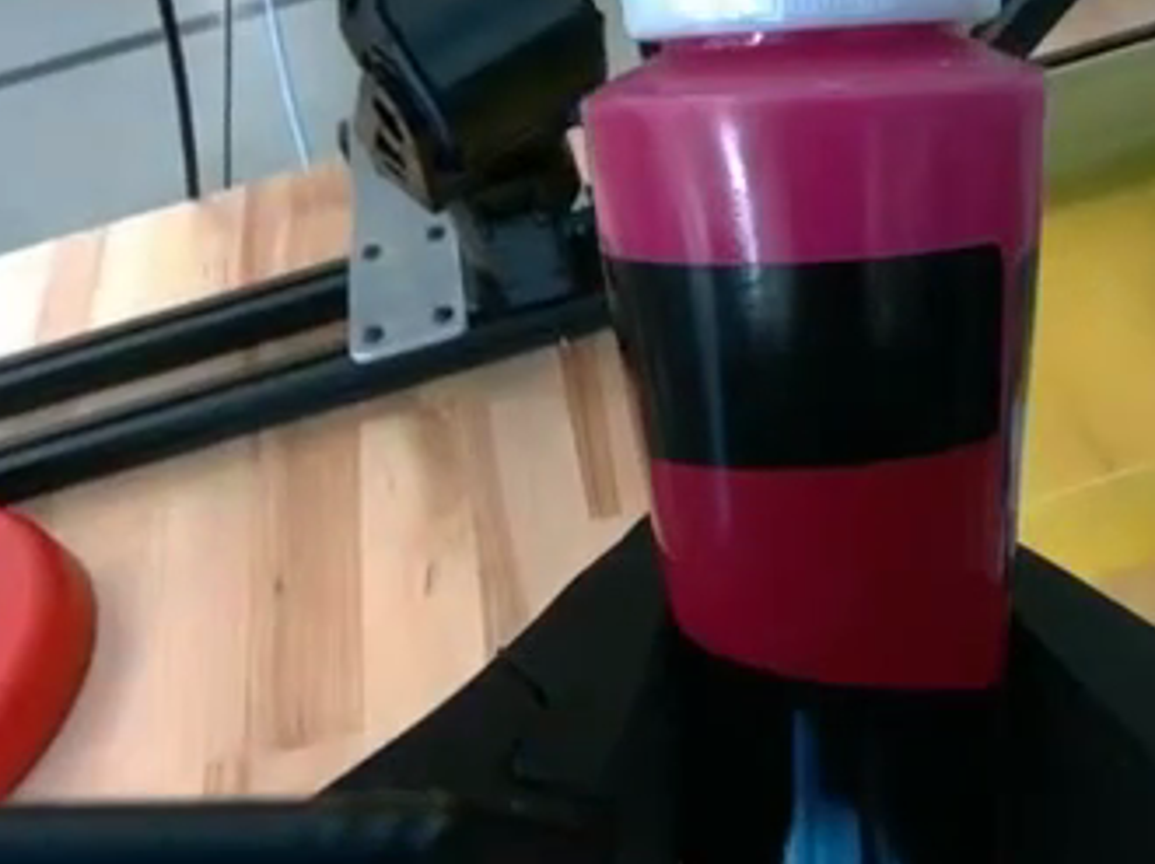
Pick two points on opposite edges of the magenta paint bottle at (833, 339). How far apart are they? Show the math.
Real span ≈ 2.7 cm
Edge pixels: (624, 339), (1023, 339)
Apparent span = 1023 - 624 = 399 px
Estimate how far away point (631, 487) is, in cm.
42.7
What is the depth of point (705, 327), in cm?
7.4
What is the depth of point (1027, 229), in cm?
7.6
